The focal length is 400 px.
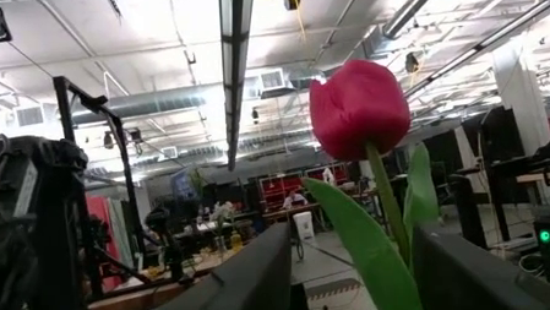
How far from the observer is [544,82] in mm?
4270

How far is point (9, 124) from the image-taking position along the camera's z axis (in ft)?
17.039

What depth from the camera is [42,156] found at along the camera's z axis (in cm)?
49.8

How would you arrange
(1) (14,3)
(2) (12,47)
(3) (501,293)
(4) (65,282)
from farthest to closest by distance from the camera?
(2) (12,47) > (1) (14,3) > (4) (65,282) > (3) (501,293)

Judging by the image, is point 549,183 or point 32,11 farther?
point 32,11

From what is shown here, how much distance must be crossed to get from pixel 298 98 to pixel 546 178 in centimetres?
372.8

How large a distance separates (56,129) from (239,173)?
238.7 centimetres

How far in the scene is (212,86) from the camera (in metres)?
5.564

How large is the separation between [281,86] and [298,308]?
3.768m

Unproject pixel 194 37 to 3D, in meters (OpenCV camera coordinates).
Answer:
(-0.891, -1.311, 4.588)

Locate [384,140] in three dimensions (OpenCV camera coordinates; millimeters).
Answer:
(43, -6, 152)

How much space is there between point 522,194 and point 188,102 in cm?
414.3

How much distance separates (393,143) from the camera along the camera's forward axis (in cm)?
15.6

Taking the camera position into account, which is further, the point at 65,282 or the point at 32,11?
the point at 32,11

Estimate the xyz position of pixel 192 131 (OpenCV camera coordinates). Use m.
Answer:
(-1.193, -0.341, 6.016)

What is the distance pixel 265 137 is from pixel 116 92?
6.899 ft

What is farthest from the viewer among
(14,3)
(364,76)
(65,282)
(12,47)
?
(12,47)

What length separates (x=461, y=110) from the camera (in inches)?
202.03

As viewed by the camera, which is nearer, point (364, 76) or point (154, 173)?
point (364, 76)

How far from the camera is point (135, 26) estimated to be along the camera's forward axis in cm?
420.0

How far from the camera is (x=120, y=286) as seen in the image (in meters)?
2.021

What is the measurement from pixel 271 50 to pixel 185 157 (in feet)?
6.852

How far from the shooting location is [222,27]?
2905mm
